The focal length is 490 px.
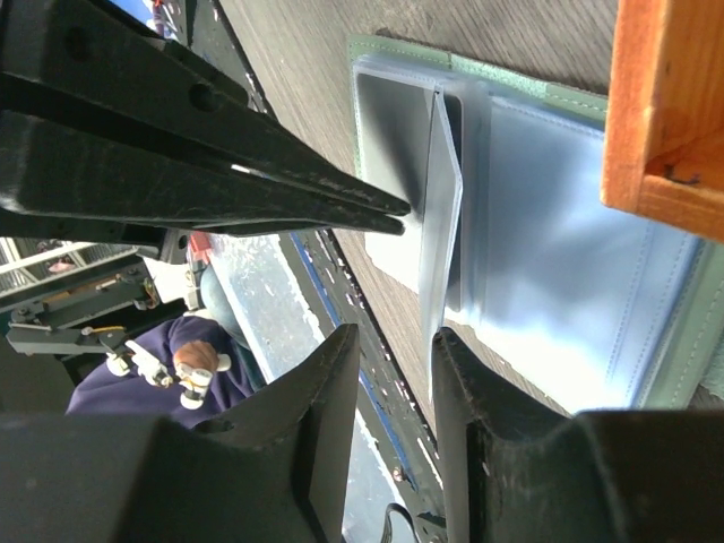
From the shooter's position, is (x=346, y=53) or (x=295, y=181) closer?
(x=295, y=181)

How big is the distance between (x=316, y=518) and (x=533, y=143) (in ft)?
0.33

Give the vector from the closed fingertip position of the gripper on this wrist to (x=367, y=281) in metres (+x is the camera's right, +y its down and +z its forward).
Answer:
(-0.006, -0.014, 0.142)

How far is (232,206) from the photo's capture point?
0.15 metres

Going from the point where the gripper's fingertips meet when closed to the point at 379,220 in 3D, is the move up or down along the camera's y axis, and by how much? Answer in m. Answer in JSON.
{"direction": "up", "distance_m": 0.038}

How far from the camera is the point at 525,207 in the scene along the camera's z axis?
13.5 centimetres

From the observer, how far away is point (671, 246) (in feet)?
0.34

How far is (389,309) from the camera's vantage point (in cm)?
27.7

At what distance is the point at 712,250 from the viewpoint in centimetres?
10.0

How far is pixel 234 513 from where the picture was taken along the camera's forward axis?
0.164 feet

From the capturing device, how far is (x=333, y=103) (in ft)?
0.80

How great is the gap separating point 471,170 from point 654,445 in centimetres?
12.3

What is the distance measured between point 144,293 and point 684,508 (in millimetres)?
1148

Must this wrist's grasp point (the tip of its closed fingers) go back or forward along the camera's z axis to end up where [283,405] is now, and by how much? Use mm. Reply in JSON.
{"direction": "back", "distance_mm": 63}

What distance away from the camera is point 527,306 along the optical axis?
5.94 inches

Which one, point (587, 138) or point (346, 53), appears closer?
point (587, 138)

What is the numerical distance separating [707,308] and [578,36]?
0.233 ft

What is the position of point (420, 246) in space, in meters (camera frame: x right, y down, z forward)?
(0.023, -0.010, 0.190)

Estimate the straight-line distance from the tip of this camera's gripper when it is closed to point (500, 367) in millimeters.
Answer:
70

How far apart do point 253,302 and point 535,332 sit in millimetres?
517

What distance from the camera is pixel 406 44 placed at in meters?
0.17

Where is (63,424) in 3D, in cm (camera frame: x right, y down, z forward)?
(-2.1, 1.1, 3.6)

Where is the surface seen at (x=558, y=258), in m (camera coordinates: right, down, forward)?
(0.055, -0.004, 0.133)

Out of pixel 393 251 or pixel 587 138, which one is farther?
pixel 393 251

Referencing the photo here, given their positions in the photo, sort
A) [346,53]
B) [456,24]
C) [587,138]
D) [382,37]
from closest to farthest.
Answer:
[587,138] → [456,24] → [382,37] → [346,53]

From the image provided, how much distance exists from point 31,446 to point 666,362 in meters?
0.13

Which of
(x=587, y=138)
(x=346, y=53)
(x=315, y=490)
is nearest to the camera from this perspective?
(x=315, y=490)
